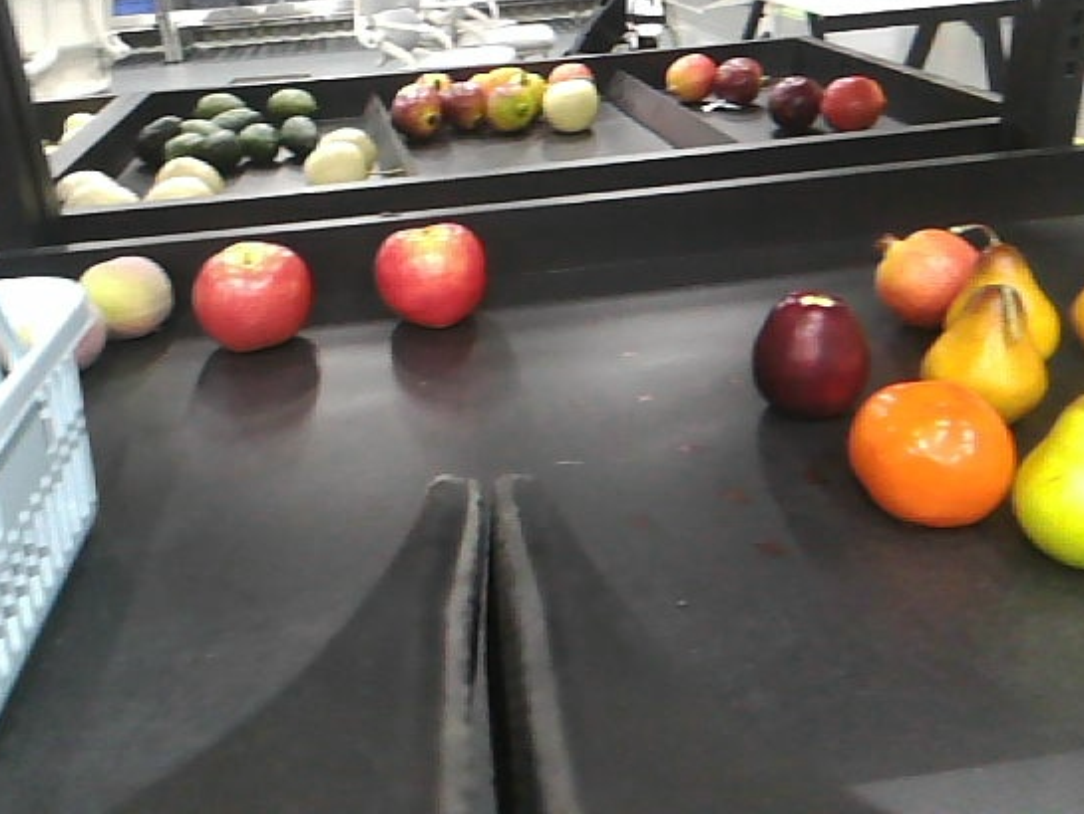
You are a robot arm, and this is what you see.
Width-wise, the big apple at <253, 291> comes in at 10.0cm.
